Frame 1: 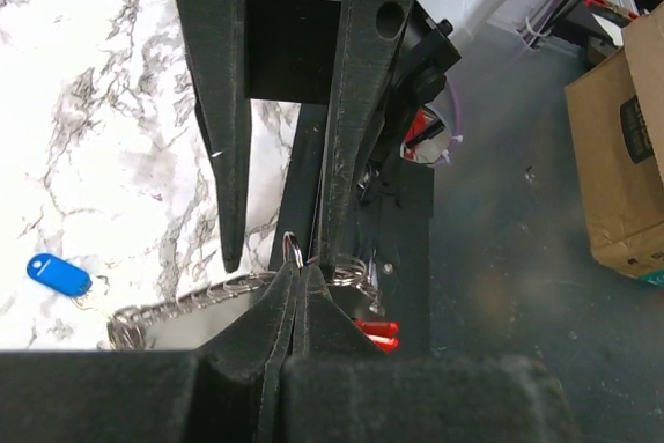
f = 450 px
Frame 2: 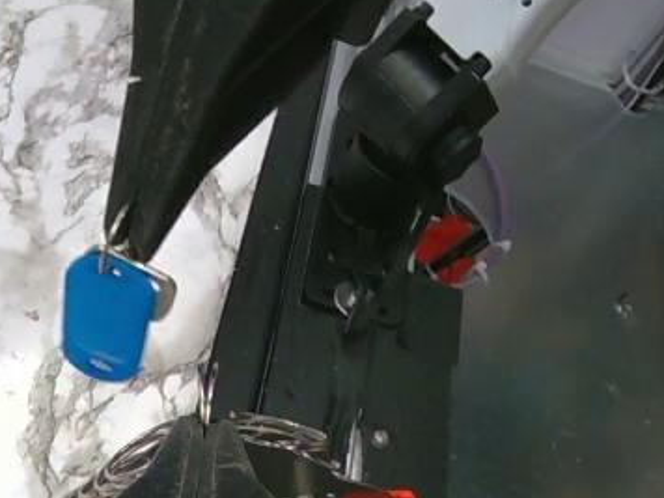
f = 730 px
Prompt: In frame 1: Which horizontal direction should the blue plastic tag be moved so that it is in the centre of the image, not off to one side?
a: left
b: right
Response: b

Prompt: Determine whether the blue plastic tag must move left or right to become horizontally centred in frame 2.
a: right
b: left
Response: a

